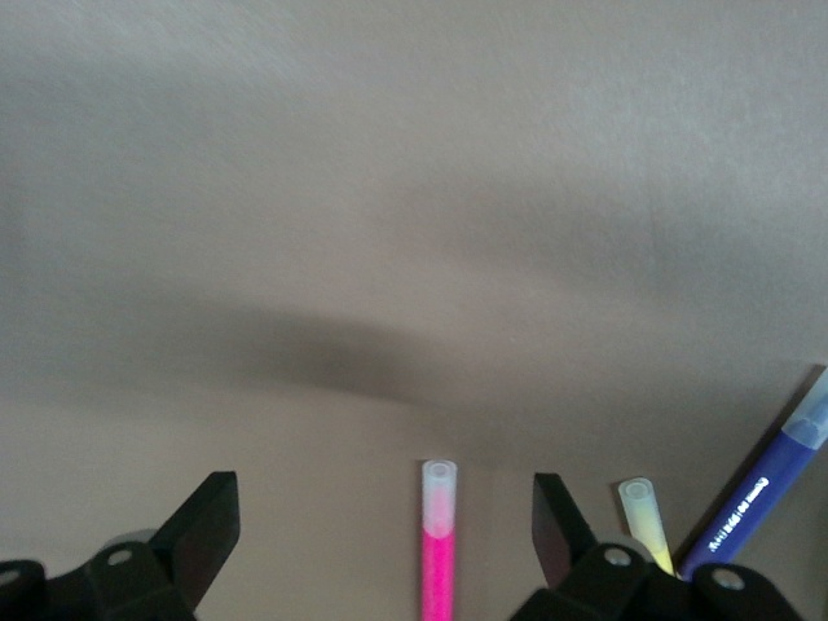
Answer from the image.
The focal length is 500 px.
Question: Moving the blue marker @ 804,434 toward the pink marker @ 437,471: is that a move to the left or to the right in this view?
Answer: Left

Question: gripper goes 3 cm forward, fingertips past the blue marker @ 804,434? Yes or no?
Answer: No

